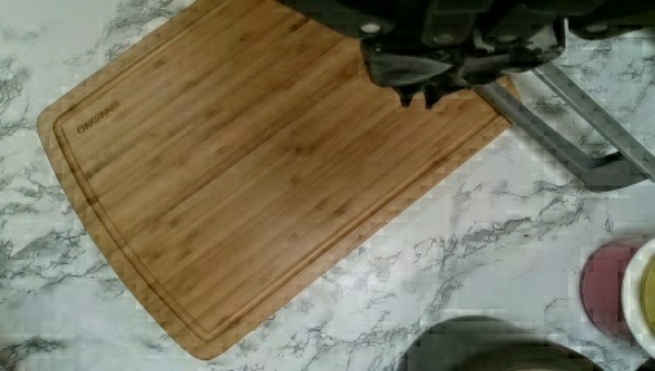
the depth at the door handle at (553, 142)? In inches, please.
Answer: 17 inches
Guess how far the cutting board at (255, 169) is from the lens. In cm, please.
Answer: 46 centimetres
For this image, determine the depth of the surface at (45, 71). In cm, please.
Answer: 48 centimetres
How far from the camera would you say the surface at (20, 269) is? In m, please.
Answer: 0.45 metres
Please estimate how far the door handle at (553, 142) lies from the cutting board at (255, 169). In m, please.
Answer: 0.28 metres
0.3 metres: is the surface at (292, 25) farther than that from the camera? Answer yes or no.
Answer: Yes
